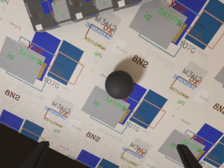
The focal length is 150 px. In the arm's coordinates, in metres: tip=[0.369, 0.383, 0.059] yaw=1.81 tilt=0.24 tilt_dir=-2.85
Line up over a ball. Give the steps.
Ball: pixel (119, 84)
Where the gripper would land: (114, 94)
Gap right in the image ≈ 0.008 m
Gap up in the image ≈ 0.017 m
Image right, in the arm's axes = (cos(yaw), sin(yaw)) = (cos(1.81), sin(1.81)) = (-0.237, 0.972)
Image up, in the arm's axes = (-sin(yaw), cos(yaw)) = (-0.972, -0.237)
Move = gap right × image right + gap up × image up = 0.008 × (-0.237, 0.972) + 0.017 × (-0.972, -0.237) = (-0.018, 0.004) m
Goal = tip + move = (0.369, 0.383) + (-0.018, 0.004) = (0.351, 0.387) m
Distance to move = √((-0.018)² + 0.004²) = 0.018 m
Lined up before the move (within 0.02 m)? 0.018 < 0.02, so yes
